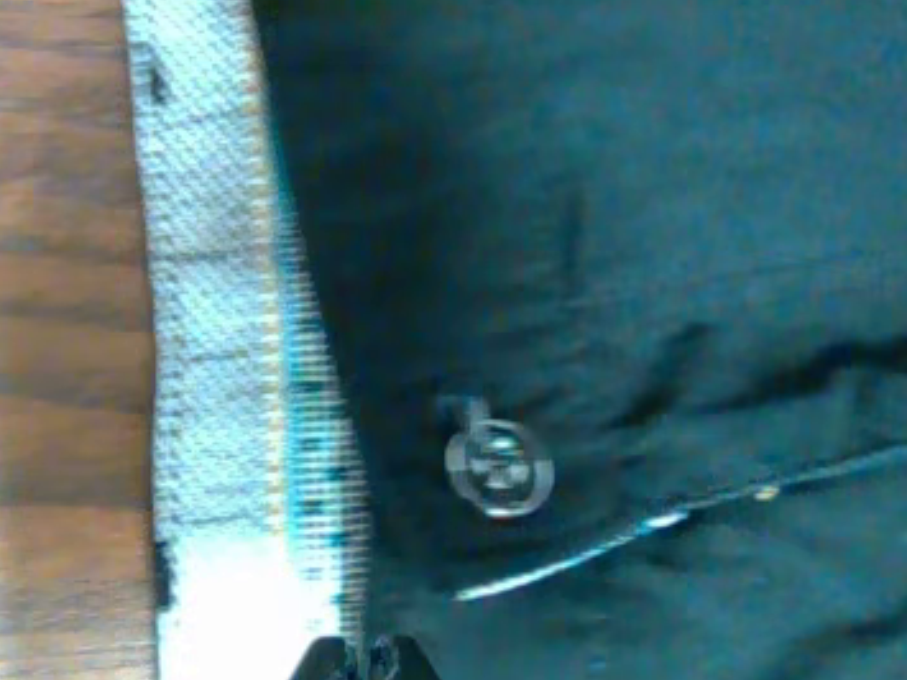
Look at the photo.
Question: Do you know how wide the small metal snap button at x=499, y=469 is (metres)?
Answer: 0.018 meters

